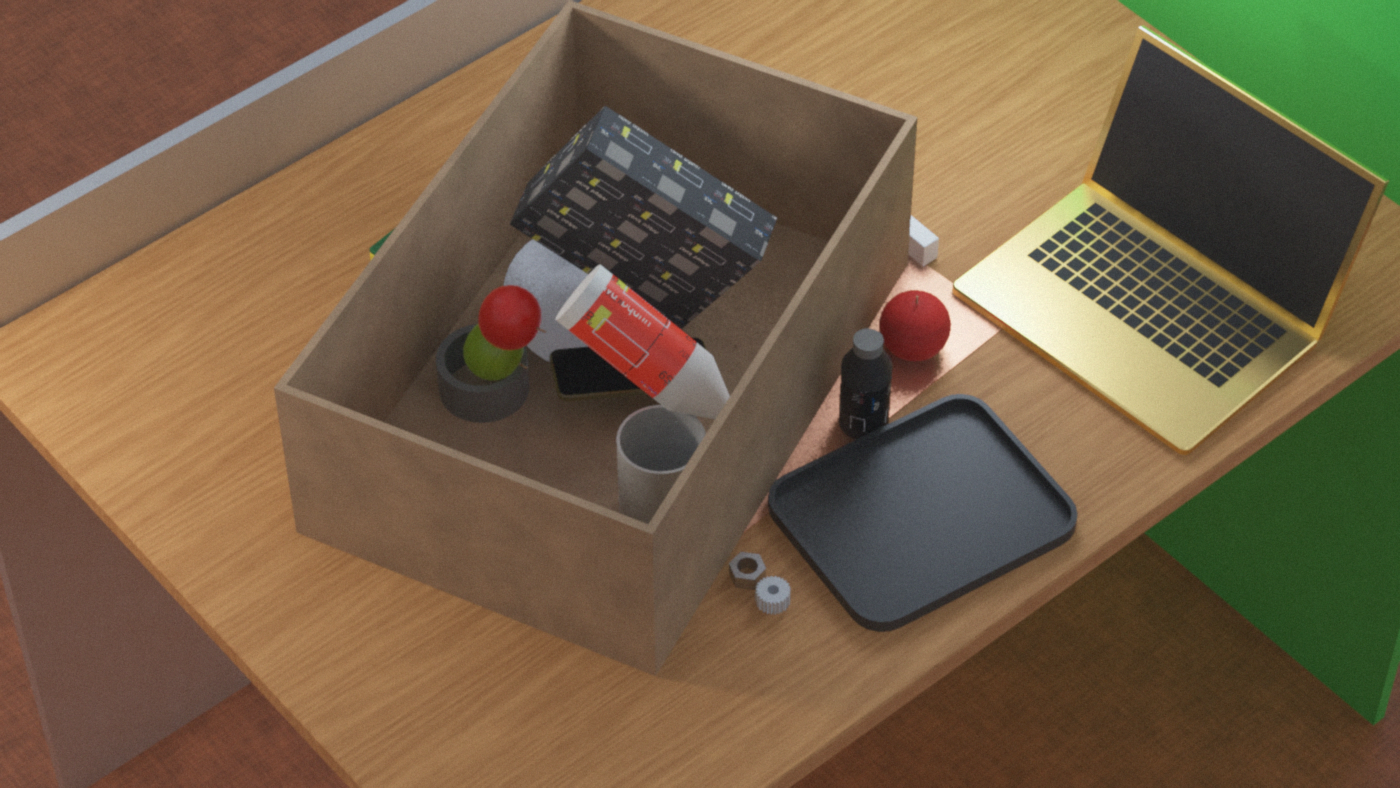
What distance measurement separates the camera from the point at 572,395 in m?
3.243

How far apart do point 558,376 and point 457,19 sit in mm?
532

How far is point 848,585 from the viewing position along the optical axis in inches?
124.31

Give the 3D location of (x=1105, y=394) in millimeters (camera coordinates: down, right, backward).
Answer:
(1, 416, -3307)

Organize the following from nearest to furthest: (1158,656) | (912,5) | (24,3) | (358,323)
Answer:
1. (358,323)
2. (912,5)
3. (1158,656)
4. (24,3)

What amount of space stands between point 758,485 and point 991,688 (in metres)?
0.999

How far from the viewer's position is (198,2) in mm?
4944

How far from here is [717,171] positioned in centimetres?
346.2

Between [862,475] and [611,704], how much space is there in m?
0.372

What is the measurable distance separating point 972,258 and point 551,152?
1.531ft

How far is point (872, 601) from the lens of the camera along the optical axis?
123.80 inches

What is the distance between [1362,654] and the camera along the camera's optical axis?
4.000m

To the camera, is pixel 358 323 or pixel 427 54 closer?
pixel 358 323

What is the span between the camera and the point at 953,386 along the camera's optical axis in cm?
333.1

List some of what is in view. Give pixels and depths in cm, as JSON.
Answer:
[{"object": "laptop", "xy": [1184, 250], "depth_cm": 343.7}, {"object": "bottle", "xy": [644, 345], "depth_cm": 310.0}]

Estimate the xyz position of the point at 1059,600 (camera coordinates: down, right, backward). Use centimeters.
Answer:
(26.9, 46.8, -419.2)

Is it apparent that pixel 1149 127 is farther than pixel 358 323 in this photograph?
Yes

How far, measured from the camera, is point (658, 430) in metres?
3.186
